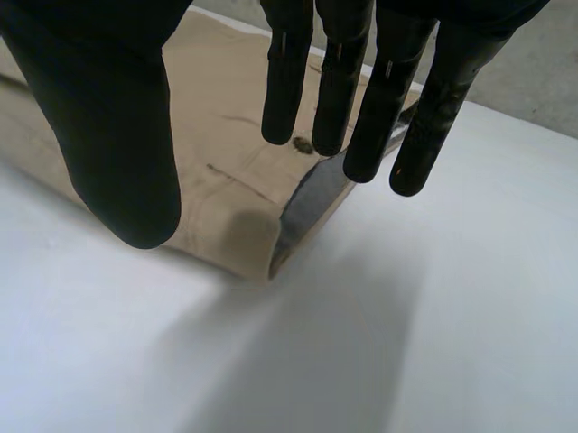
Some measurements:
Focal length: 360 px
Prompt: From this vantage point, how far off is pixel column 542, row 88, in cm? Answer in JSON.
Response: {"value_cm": 54.8}

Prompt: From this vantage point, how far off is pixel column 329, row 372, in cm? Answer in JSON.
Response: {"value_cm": 15.9}

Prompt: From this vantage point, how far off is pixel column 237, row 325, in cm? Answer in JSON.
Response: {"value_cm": 17.3}

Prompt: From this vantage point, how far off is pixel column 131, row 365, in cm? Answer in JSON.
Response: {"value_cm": 15.3}

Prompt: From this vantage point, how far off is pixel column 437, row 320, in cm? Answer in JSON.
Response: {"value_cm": 19.3}

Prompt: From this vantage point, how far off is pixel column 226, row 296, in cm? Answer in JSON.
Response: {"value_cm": 18.4}

